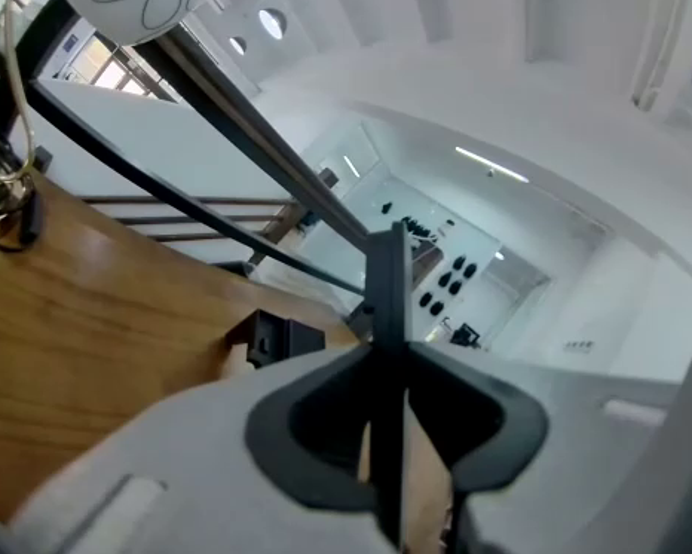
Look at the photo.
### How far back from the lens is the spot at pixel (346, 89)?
About 2.54 m.

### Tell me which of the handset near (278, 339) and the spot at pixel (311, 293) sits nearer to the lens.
The handset near (278, 339).

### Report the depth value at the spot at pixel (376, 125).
About 3.22 m.

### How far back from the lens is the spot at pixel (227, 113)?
About 0.33 m.

